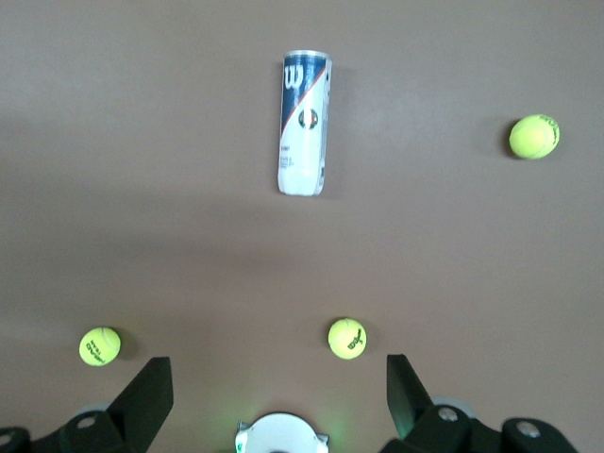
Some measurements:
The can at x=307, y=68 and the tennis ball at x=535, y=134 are 35.9 centimeters apart.
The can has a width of 6.9 centimeters.
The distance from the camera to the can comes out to 52.8 centimeters.
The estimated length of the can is 21.0 centimeters.
